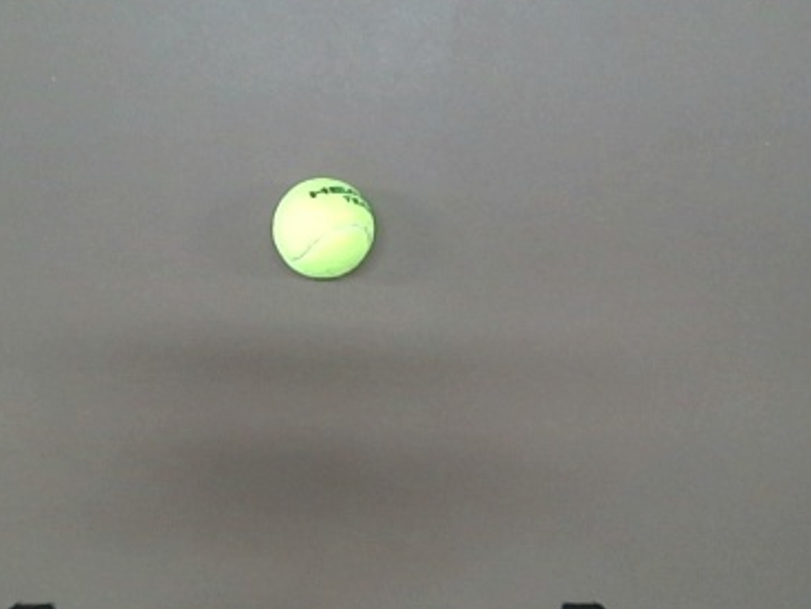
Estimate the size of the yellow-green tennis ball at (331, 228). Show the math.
True size ~ 6.5 cm
Opposite edges: (273, 228), (374, 228)
Size in the image = 374 - 273 = 101 px
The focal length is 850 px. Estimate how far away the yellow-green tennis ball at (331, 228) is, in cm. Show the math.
Depth = focal length * true size / size in the image = 850 * 6.5 / 101 = 54.7 cm
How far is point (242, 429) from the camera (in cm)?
62.1
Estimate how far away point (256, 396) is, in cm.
61.6
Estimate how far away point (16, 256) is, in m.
0.598
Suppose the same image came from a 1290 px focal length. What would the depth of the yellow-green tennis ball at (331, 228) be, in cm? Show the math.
Depth = focal length * true size / size in the image = 1290 * 6.5 / 101 = 83.0 cm
